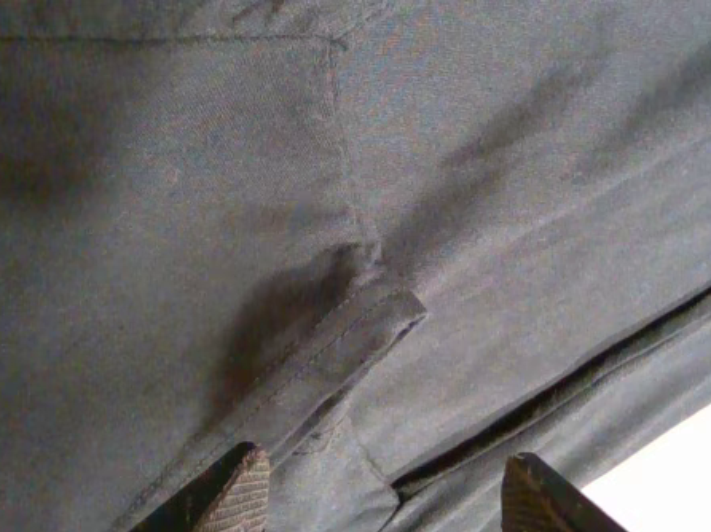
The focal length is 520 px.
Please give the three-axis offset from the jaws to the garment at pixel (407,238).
It's 0.6 centimeters right, 1.4 centimeters up and 8.3 centimeters forward.
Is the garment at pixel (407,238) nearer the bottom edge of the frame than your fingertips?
No.
